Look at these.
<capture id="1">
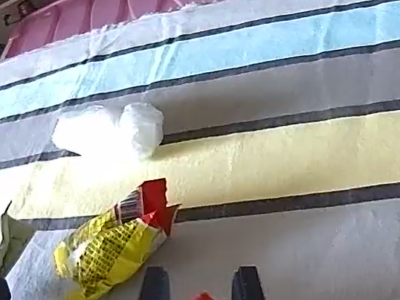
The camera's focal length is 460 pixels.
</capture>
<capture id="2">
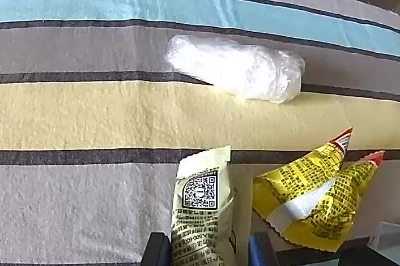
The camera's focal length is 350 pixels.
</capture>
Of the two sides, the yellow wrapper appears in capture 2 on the right.
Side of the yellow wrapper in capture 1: left.
